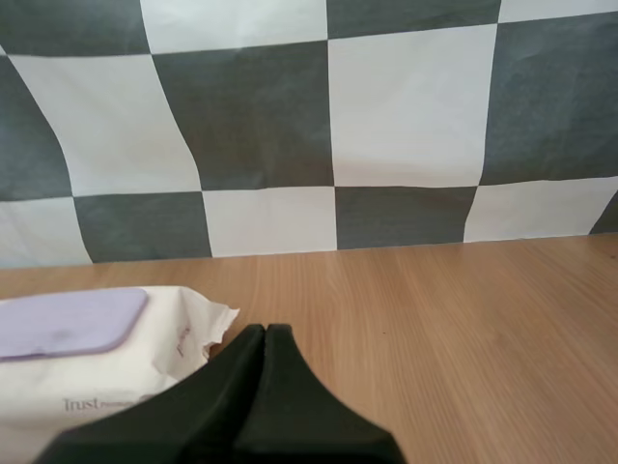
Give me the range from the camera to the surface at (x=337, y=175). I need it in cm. 41.3 centimeters
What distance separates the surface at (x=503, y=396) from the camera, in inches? 11.0 inches
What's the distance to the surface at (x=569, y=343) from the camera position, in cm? 32.0 centimeters
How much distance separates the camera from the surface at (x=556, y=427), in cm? 25.4 centimeters
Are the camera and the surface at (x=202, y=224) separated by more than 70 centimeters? no
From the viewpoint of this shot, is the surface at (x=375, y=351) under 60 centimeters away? yes
